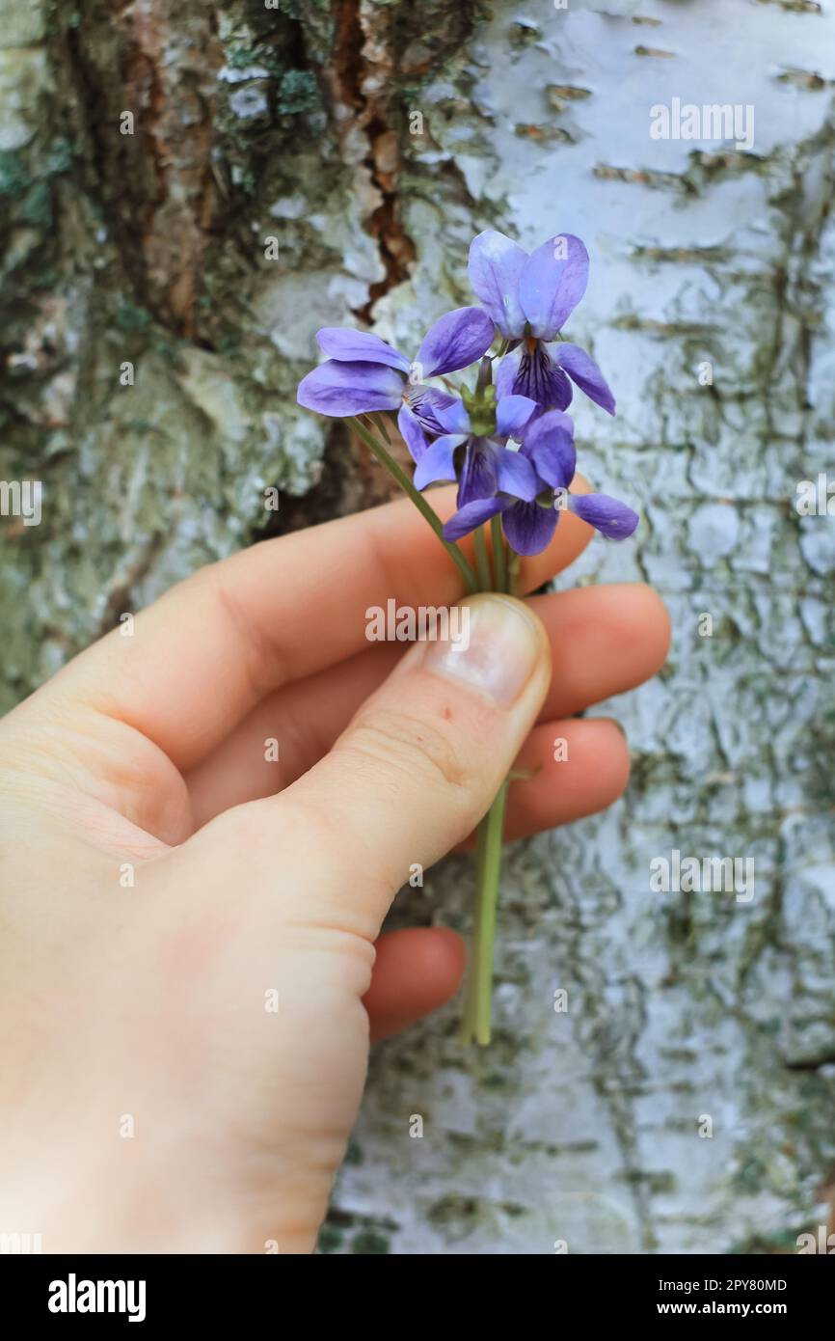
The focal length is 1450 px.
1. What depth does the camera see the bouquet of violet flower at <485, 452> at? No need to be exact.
0.21 m.
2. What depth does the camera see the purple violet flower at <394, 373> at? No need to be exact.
0.21 m.
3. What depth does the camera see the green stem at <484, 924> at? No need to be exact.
0.26 m.
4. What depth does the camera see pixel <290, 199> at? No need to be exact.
0.27 m.
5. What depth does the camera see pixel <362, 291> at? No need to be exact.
0.27 m.
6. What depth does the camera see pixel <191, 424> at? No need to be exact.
0.28 m.
